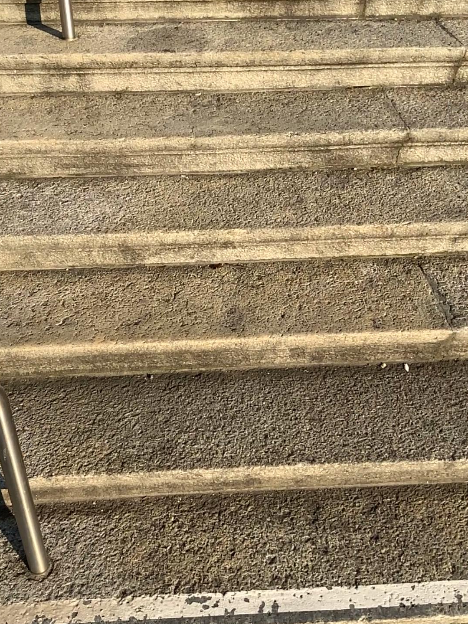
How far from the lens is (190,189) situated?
6.80 ft

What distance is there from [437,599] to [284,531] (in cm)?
36

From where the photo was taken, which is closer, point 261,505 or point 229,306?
point 261,505

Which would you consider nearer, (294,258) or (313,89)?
(294,258)

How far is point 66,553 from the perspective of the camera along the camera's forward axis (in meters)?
1.56

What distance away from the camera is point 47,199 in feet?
6.56

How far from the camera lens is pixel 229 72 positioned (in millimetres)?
2225

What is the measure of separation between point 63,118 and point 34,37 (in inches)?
14.1

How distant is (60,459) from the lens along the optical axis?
1.59 metres

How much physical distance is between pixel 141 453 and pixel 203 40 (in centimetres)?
145

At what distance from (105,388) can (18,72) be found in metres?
1.14

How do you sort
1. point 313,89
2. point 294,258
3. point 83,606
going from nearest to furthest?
1. point 83,606
2. point 294,258
3. point 313,89

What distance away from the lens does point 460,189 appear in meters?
2.11

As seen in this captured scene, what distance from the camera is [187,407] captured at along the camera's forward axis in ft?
5.73

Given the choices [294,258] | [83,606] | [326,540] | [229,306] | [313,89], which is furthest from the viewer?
[313,89]

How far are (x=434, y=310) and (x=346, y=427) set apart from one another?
1.38 feet

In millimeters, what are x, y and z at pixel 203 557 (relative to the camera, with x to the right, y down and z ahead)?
(-70, 554, 1563)

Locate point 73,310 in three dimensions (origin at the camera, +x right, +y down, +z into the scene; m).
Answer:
(-0.43, 0.00, 1.82)

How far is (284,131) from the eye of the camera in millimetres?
2138

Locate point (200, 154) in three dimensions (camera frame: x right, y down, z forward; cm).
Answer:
(-10, -48, 211)

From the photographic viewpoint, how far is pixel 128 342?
176 centimetres

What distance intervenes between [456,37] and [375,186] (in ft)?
2.42

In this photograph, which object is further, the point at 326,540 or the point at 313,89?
the point at 313,89
